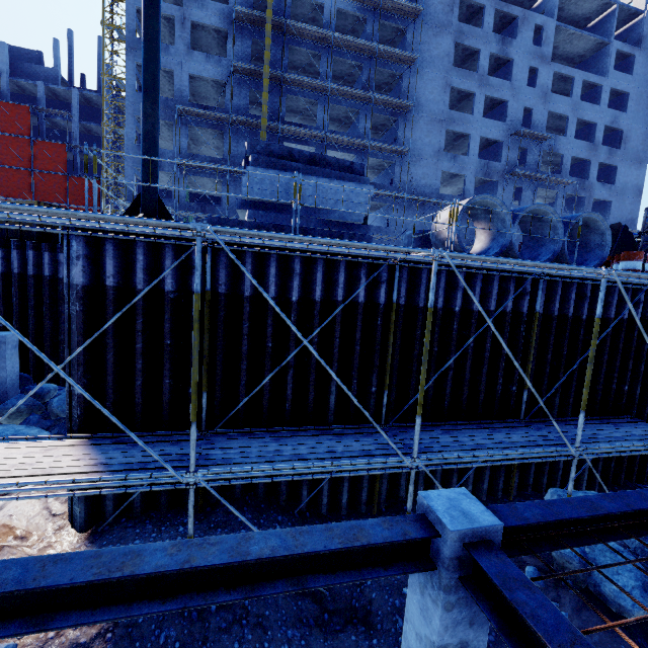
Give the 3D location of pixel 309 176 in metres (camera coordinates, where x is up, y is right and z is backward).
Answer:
(4.50, -0.45, -9.91)

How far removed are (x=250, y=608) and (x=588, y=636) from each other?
5.79 meters

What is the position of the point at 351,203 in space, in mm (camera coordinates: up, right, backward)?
(3845, 885, -10297)

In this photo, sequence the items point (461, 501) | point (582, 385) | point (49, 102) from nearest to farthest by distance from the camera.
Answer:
1. point (461, 501)
2. point (582, 385)
3. point (49, 102)

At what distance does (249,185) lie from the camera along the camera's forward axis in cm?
954

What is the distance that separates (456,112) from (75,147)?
4898 cm

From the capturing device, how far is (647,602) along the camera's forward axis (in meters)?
5.64

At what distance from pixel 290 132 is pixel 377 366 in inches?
1085

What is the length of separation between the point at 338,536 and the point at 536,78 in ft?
155

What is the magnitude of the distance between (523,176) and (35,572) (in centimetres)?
4336

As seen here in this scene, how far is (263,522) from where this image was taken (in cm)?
686

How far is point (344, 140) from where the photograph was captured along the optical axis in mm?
29078

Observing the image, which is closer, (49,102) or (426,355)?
(426,355)

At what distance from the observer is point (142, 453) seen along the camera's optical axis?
5.76 meters

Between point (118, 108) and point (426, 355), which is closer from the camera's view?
point (426, 355)

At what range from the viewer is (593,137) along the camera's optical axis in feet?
121

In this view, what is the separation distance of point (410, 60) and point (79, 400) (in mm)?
37085

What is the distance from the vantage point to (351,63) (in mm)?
30500

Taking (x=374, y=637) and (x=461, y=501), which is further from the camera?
(x=374, y=637)

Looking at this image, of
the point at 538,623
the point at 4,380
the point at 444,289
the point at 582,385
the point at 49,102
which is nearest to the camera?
the point at 538,623

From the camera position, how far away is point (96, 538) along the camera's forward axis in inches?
248

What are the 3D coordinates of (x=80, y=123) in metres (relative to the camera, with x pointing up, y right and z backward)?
(28.07, -34.01, -45.25)

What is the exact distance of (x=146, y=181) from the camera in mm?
6629
